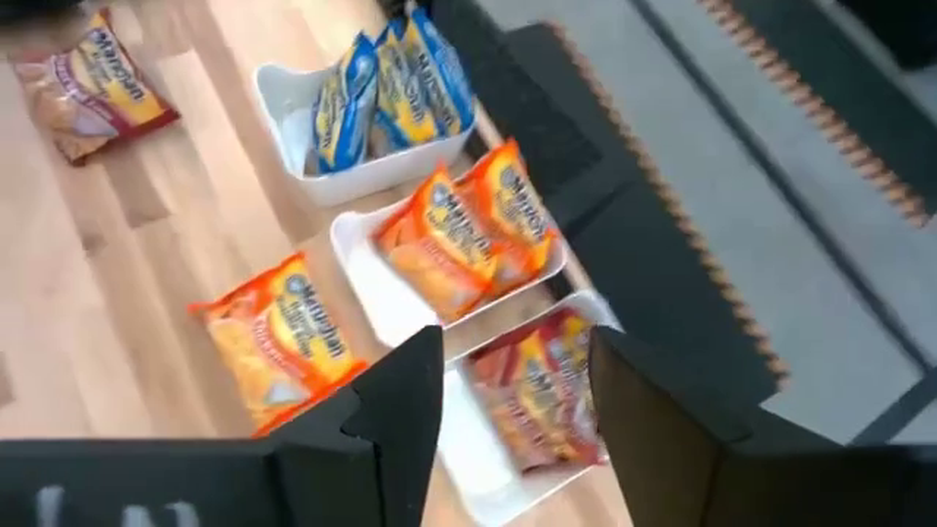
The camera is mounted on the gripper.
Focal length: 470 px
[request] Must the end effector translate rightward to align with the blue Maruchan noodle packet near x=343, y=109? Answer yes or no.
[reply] no
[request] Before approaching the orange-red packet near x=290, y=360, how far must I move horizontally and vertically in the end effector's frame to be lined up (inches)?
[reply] Aligning the claw with the orange-red packet near x=290, y=360 in the tool frame takes 7.1 in to the left and 6.9 in down.
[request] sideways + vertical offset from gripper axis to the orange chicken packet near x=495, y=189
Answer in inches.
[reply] It's 0.3 in to the right and 1.4 in down.
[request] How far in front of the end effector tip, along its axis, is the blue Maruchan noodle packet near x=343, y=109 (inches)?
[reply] Looks like 14.4 in.
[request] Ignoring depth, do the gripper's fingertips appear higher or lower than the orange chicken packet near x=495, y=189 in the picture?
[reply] In the picture, the gripper's fingertips appear lower than the orange chicken packet near x=495, y=189.
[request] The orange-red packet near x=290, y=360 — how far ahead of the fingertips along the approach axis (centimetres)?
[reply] Around 27.6 cm forward.
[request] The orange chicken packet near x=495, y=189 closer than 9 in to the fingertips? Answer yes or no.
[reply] no
